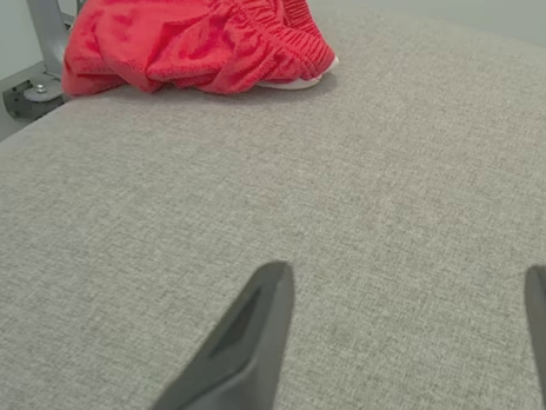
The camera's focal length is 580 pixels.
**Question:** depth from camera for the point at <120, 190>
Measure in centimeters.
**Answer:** Its depth is about 27.0 centimeters.

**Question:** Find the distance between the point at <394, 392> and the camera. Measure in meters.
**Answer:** Depth: 0.181 meters.

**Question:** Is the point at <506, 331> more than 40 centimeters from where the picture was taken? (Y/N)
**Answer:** N

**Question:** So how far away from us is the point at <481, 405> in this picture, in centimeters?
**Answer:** 17.4 centimeters, roughly.

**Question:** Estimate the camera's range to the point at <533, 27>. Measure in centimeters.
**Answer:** Close to 68.6 centimeters.

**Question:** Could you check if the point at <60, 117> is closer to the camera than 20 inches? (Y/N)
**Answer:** Y

